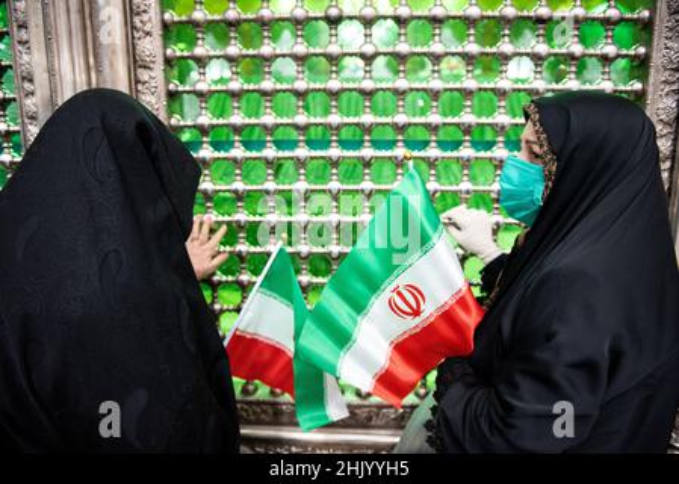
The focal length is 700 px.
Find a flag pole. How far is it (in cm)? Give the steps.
Pixel: (254, 291)
Opposite edges: (224, 345), (283, 235)
Apparent span = sqrt((283 - 224)^2 + (345 - 235)^2) = 125 px
Real span ≈ 24.4 cm
Depth = focal length * real span / apparent span = 700 * 24.4 / 125 = 136.6 cm
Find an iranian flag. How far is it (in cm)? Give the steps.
Pixel: (395, 300)
Opposite edges: (362, 387), (428, 194)
Apparent span = sqrt((428 - 362)^2 + (387 - 194)^2) = 204 px
Real span ≈ 36.5 cm
Depth = focal length * real span / apparent span = 700 * 36.5 / 204 = 125.2 cm
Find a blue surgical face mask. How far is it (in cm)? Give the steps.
Pixel: (522, 189)
Opposite edges: (516, 156), (528, 226)
Apparent span = sqrt((528 - 516)^2 + (226 - 156)^2) = 71 px
Real span ≈ 11.5 cm
Depth = focal length * real span / apparent span = 700 * 11.5 / 71 = 113.4 cm
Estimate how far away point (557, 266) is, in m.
1.002
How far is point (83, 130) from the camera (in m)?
0.960
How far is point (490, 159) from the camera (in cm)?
136.2
